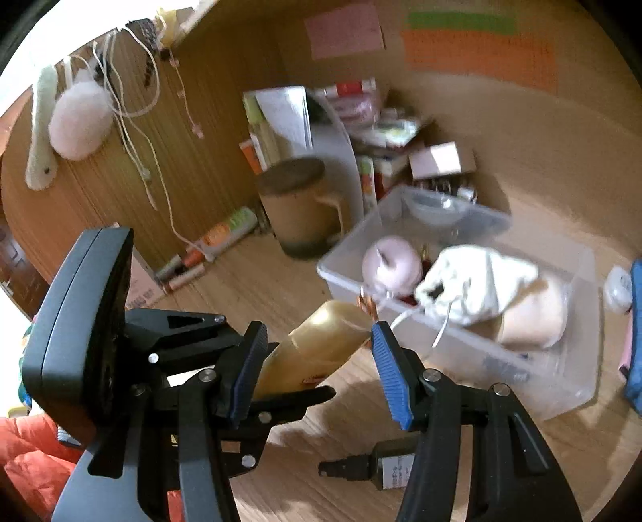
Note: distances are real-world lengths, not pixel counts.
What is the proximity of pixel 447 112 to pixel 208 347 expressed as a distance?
0.371 metres

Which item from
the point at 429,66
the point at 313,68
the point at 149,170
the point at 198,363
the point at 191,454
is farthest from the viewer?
the point at 313,68

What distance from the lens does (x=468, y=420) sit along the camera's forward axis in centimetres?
6.1

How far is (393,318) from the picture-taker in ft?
0.614

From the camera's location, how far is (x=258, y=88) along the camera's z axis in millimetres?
361

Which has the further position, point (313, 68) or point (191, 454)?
point (313, 68)

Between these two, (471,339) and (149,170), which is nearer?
(471,339)

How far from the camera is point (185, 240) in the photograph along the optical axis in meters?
0.373

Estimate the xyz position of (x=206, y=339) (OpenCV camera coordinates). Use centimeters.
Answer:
(-6.6, 4.3, 13.2)

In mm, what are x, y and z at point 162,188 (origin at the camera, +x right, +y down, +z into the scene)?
(-246, -123, 323)

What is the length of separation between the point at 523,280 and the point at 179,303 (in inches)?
16.69

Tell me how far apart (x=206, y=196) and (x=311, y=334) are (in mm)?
356

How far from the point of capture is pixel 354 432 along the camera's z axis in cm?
17.3

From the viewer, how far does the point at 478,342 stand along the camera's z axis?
0.130 metres

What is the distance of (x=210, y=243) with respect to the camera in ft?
1.268

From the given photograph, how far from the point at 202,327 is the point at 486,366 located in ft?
0.641

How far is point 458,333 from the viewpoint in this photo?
140 millimetres
